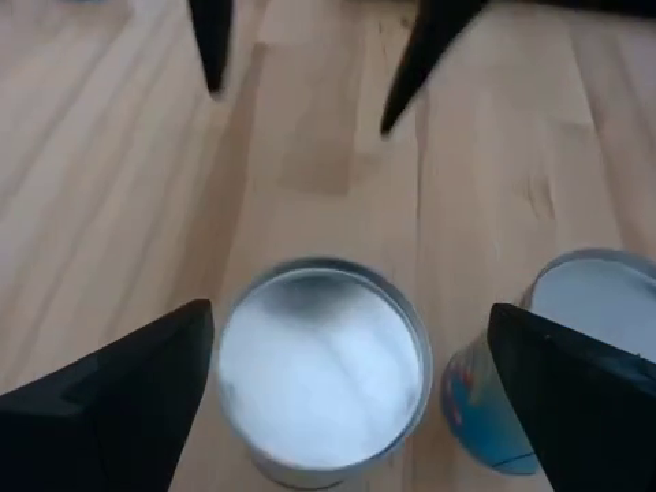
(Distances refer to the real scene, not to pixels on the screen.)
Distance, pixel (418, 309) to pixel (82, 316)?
Roughly 18.5 centimetres
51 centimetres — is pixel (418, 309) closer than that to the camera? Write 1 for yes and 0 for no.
1
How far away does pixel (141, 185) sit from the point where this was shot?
Roughly 28.3 centimetres
